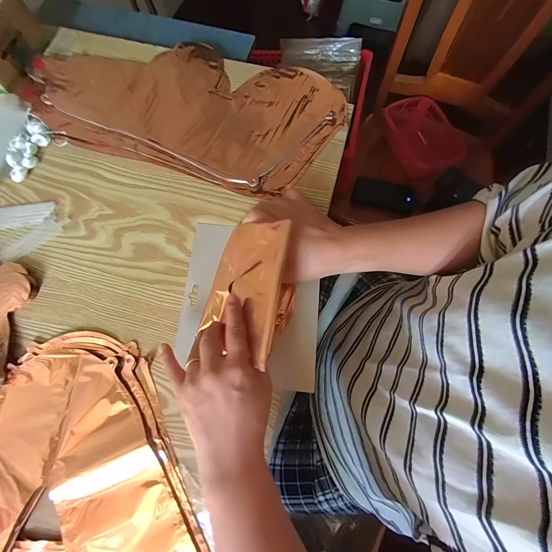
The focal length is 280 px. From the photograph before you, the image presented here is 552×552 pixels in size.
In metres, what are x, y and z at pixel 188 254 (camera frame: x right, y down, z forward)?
(-0.114, -0.028, 0.360)

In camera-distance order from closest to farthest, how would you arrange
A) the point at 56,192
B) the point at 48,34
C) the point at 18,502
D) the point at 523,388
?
the point at 523,388, the point at 18,502, the point at 56,192, the point at 48,34

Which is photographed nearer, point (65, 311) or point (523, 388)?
point (523, 388)

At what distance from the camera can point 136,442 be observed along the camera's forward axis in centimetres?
29.3

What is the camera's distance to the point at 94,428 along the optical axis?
0.977ft

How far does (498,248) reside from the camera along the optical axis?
294 millimetres

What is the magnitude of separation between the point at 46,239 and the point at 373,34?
1.982 metres

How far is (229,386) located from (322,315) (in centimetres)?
34.0

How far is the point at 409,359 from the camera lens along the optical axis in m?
0.293

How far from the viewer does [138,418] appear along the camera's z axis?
304 millimetres

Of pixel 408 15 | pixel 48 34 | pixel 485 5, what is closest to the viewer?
pixel 48 34

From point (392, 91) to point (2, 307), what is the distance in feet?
3.317

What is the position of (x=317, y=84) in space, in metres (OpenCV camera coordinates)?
(0.062, -0.289, 0.421)

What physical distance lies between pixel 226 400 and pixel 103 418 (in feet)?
0.546

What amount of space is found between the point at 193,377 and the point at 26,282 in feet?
0.866

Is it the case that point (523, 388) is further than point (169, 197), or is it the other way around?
point (169, 197)

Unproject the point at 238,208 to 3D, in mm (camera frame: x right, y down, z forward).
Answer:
(-50, -92, 377)

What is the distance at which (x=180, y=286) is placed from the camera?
34.9 centimetres

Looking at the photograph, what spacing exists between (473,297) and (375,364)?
5.59 inches

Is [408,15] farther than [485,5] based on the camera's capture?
Yes

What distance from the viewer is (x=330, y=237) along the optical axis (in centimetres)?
30.5

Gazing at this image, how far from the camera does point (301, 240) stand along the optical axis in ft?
0.993

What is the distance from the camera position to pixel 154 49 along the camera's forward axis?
0.452m
